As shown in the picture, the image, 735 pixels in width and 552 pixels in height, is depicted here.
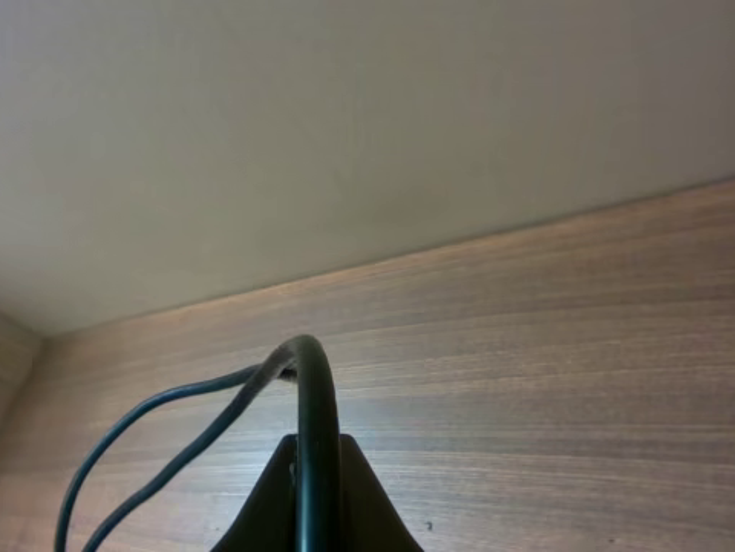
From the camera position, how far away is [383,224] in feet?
1.856

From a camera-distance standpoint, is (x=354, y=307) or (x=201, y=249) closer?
(x=354, y=307)

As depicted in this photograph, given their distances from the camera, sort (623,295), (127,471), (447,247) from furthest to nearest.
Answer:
(127,471) → (447,247) → (623,295)

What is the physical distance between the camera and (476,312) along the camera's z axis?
1.664 feet

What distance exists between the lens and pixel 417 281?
22.31 inches

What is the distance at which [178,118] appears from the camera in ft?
1.556

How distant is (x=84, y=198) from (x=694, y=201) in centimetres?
65.5

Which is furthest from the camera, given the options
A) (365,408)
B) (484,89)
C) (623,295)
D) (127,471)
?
(127,471)

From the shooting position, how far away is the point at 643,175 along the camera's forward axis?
0.467m

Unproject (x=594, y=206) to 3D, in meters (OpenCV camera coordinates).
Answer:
(0.220, -0.068, 0.505)

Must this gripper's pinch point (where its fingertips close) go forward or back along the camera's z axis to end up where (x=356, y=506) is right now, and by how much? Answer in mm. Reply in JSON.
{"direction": "back", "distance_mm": 29}

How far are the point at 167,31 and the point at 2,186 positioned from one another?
371 millimetres

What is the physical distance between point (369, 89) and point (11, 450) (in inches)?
34.15

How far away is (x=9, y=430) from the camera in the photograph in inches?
33.59

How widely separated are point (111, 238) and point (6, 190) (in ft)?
0.458

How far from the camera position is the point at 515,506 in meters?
0.391

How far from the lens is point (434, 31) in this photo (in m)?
0.377

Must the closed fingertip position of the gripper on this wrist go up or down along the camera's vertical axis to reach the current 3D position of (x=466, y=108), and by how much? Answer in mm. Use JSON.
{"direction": "up", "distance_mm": 177}

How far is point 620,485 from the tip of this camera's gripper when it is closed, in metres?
0.350

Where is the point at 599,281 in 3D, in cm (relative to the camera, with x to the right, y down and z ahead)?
(20.5, 0.5, 46.2)

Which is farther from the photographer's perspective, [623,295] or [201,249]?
[201,249]

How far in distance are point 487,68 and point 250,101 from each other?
207 millimetres

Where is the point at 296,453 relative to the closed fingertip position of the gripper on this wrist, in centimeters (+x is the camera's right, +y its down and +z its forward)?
(-0.2, -0.6, -1.5)

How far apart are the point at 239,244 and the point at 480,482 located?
39.6 cm

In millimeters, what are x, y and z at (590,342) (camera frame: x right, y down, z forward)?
(186, 56, 435)

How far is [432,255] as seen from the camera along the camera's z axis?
1.898 feet

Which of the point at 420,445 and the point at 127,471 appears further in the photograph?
the point at 127,471
